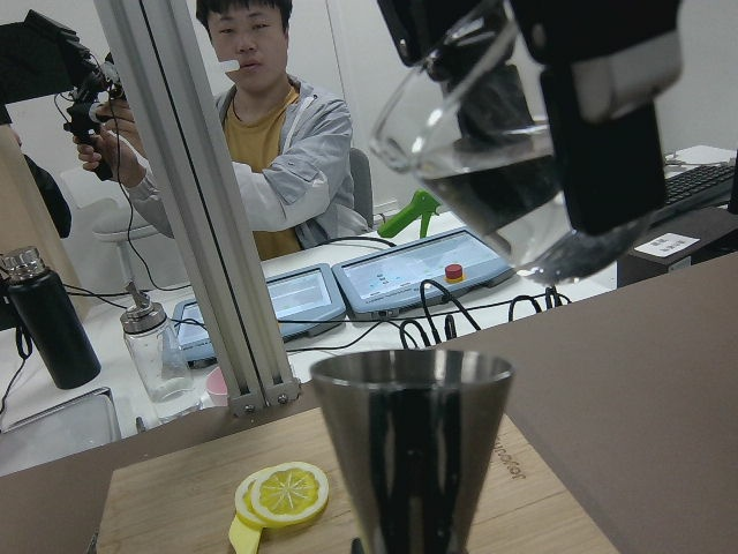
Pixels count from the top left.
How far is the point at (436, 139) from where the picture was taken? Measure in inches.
5.0in
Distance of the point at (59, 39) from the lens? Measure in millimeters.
903mm
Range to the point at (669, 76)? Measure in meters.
0.099m
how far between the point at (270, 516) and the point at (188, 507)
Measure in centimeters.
8.1cm
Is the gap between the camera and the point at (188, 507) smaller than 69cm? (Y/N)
Y
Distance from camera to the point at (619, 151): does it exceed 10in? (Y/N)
N
